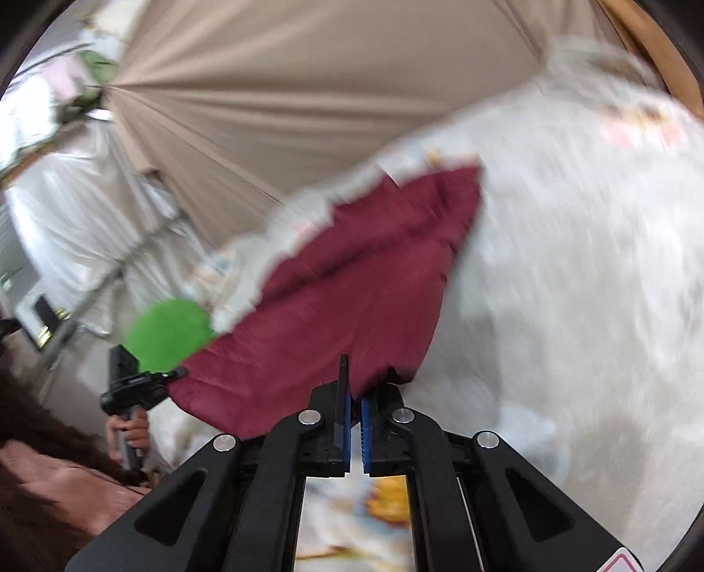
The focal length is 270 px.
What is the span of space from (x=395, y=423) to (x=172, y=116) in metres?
1.049

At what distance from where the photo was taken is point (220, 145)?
73.0 centimetres

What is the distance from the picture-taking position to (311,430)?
72 mm

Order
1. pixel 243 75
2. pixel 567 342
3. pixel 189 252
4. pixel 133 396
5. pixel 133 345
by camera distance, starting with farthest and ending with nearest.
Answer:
pixel 189 252, pixel 133 345, pixel 243 75, pixel 133 396, pixel 567 342

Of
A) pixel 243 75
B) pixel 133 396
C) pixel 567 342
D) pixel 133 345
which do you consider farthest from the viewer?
pixel 133 345

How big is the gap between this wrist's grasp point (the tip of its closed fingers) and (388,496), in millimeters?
108

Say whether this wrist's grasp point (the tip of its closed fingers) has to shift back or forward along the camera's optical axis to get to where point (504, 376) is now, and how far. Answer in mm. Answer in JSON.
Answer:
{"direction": "forward", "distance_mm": 37}

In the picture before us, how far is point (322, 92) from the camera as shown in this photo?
559 millimetres

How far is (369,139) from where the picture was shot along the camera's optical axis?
669 mm

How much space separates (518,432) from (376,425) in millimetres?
119

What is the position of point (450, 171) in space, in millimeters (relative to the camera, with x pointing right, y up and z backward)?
(168, 211, -416)

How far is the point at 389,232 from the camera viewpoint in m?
0.396

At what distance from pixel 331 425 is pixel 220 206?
3.588 feet

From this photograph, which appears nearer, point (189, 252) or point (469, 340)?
point (469, 340)

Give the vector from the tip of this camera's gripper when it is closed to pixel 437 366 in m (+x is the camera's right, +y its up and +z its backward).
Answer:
(0.069, -0.025, -0.086)

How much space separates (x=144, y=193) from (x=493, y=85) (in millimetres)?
1244

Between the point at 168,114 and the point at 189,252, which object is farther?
the point at 189,252

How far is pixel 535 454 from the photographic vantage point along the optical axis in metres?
0.114

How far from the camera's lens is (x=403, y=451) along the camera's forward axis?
6.7cm

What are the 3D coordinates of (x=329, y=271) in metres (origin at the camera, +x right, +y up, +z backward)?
(-0.039, 0.037, -0.451)

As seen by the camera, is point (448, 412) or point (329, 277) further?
point (329, 277)

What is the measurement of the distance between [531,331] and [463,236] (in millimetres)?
163

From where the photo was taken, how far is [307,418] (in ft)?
0.248

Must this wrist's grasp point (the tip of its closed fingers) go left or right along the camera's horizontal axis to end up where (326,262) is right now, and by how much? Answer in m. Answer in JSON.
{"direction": "left", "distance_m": 0.046}

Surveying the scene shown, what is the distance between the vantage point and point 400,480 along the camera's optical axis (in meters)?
0.154

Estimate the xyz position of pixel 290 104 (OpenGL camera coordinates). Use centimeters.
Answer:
(-17.3, 51.6, -59.9)

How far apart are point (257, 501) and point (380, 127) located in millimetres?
769
